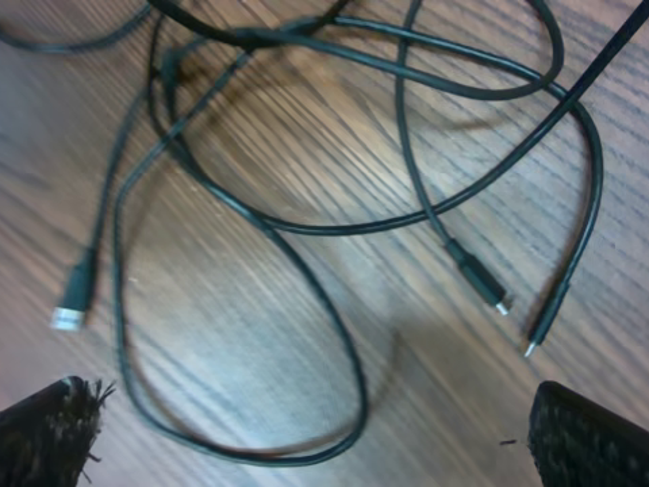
1. Which is further into the scene, the spot at 380,364 or the spot at 125,329?
spot at 125,329
2. Which is further into the scene, the spot at 471,286 or the spot at 88,406?
spot at 471,286
3. i need the depth for the spot at 256,261
(in metres) A rough figure will do. Just the number.
0.23
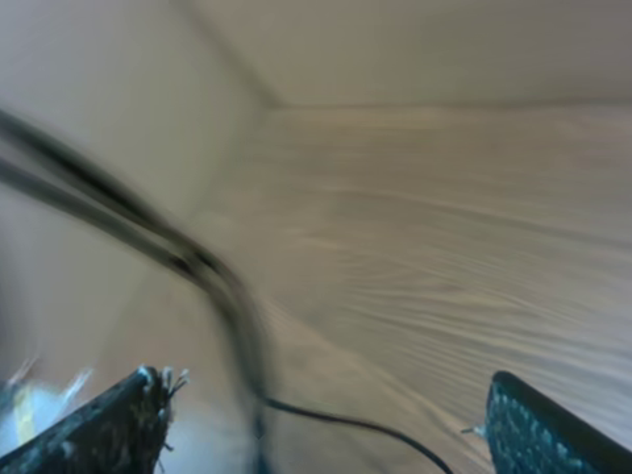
4. Which is further into the scene, the spot at 171,240 or the spot at 195,304?
spot at 171,240
5. Which is further into the scene, the spot at 424,412 or the spot at 109,382?
spot at 109,382
6. i need the depth for the spot at 26,253
(in metres) A rough figure will do. Just the number.
0.78
